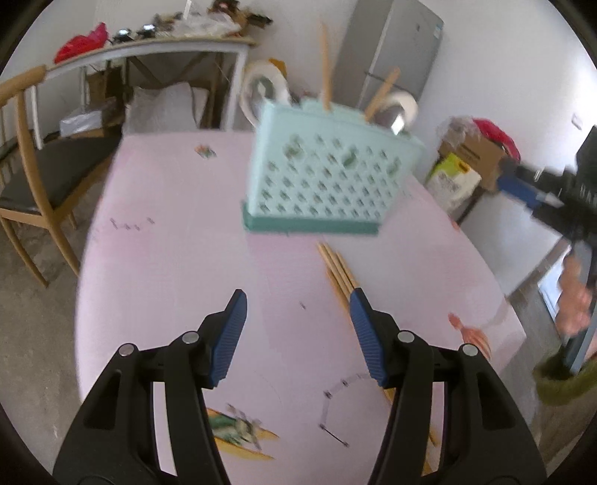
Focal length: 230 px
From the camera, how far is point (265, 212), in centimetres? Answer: 24.2cm
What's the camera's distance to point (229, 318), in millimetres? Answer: 89mm
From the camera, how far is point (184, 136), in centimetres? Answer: 39.8cm
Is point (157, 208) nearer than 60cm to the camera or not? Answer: yes
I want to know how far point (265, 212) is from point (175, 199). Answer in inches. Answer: 4.9in
